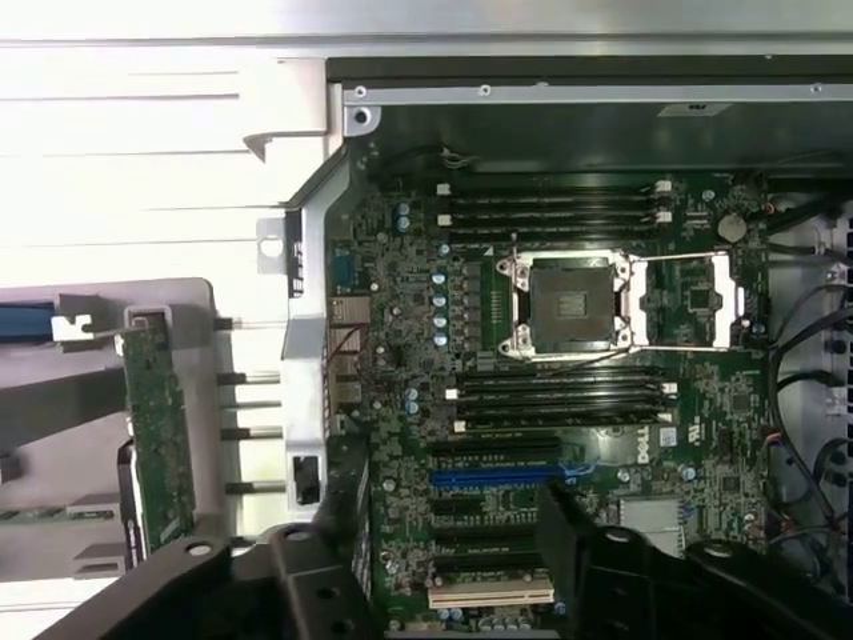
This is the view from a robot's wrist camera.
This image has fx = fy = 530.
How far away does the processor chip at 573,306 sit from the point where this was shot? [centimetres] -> I'd say 36.1 cm.
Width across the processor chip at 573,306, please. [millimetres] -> Just about 57 mm.
